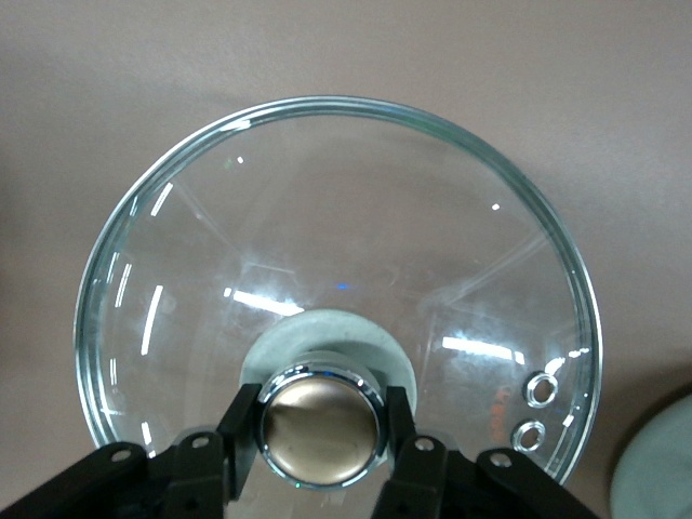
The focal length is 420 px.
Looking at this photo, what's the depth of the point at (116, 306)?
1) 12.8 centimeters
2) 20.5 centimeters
2
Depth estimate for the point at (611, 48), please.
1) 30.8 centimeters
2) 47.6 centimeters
1
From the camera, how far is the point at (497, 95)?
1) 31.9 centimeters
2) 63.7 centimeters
1
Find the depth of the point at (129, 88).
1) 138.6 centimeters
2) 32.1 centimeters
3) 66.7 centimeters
2
